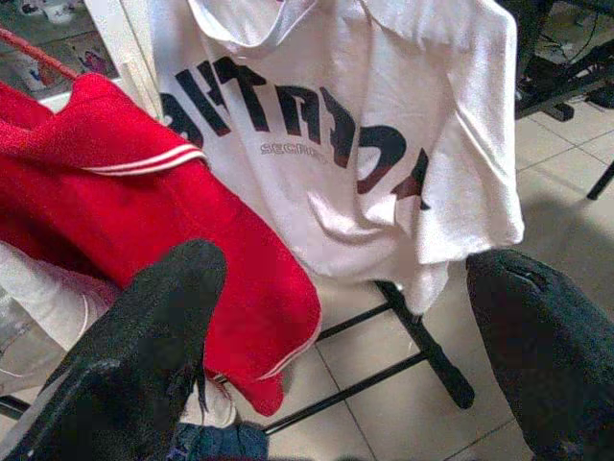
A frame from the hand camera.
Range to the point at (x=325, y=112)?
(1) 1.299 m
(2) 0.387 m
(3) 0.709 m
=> 2
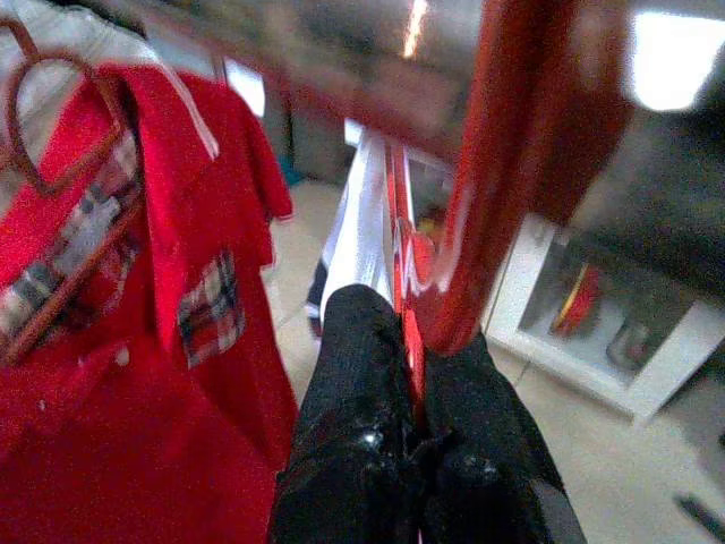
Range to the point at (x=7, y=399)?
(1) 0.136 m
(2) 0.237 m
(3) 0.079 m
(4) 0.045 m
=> 2
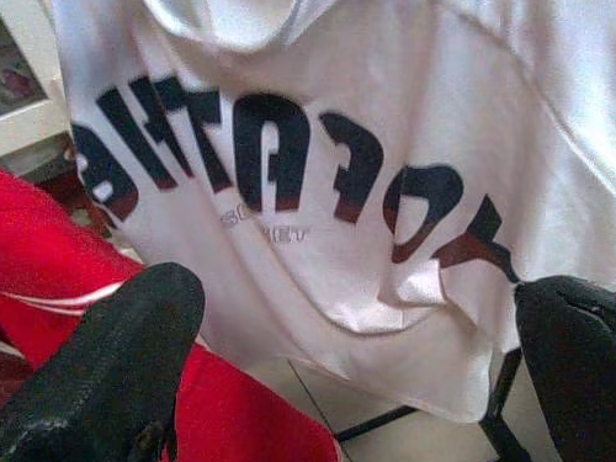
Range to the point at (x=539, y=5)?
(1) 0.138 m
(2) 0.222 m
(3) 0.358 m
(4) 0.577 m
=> 2
